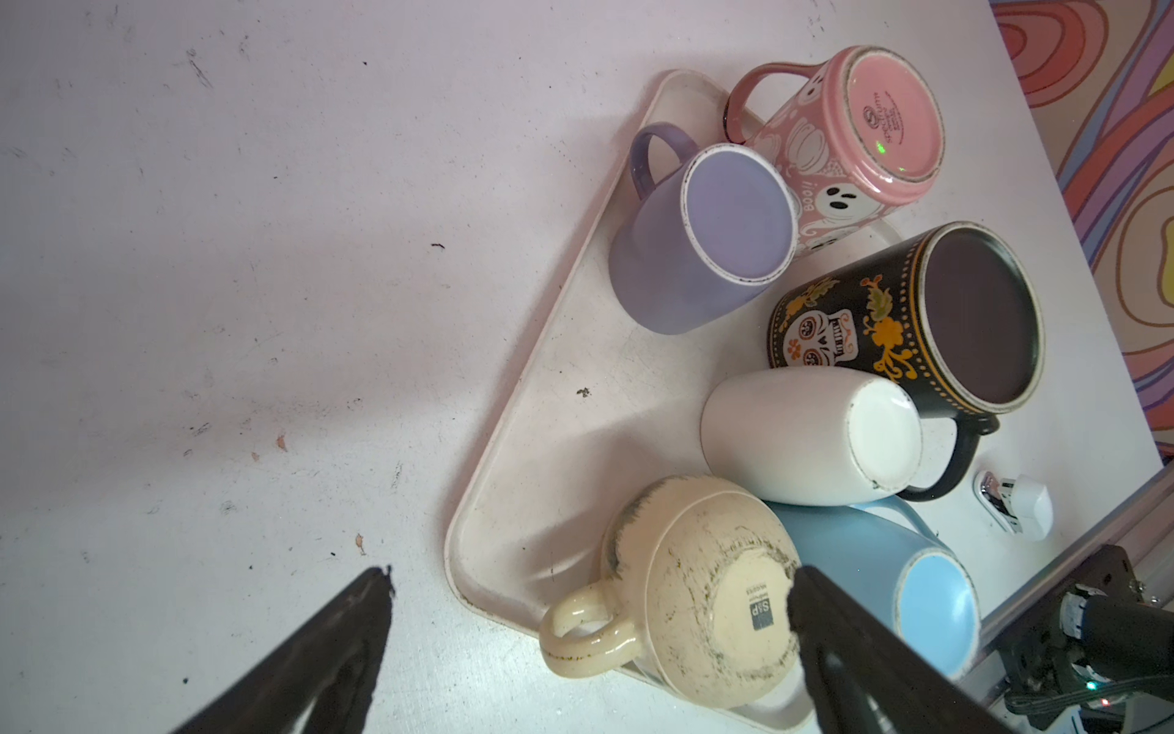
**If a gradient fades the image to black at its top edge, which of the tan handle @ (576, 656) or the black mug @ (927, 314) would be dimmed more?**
the black mug

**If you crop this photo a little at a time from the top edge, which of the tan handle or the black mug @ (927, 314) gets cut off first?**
the black mug

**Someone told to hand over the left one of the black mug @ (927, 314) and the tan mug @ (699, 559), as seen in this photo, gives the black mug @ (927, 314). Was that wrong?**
yes

